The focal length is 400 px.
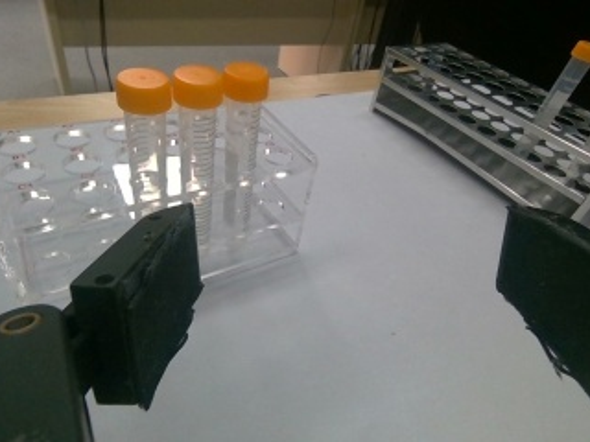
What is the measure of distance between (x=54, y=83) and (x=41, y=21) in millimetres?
876

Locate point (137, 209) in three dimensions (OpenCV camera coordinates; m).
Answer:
(-0.072, -0.006, 0.186)

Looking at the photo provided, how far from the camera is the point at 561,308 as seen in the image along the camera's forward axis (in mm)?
76

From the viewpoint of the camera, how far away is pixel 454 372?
218 mm

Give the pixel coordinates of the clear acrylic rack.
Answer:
[54,210]

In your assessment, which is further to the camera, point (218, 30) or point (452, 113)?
point (218, 30)

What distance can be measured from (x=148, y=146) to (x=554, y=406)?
245mm

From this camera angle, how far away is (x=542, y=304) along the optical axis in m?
0.082

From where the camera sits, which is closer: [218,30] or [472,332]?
[472,332]

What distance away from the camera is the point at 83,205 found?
176 millimetres

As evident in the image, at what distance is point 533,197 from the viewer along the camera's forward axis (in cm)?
33.8

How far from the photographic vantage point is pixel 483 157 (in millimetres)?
370

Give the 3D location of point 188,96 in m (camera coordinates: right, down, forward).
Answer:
(-0.044, -0.051, 0.166)

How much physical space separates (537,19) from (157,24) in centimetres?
116.9

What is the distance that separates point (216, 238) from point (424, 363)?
0.136m

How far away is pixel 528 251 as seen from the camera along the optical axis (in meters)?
0.086

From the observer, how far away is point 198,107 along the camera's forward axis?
0.170m

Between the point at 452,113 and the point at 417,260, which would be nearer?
the point at 417,260
